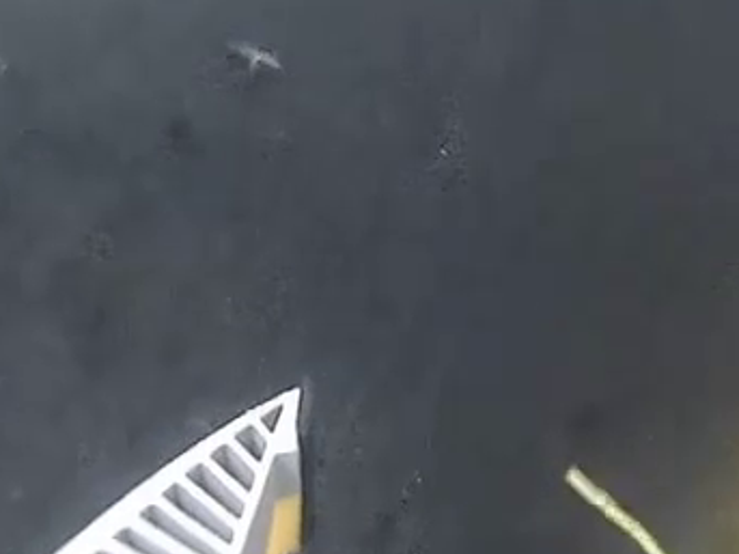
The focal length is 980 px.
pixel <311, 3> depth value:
30 centimetres.
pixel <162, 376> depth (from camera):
22 centimetres.
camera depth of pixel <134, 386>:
22 centimetres.
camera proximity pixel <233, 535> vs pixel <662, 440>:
Pixel <233, 535>.
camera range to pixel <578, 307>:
24 centimetres.
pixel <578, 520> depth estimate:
21 centimetres.
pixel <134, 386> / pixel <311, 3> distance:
13 centimetres.
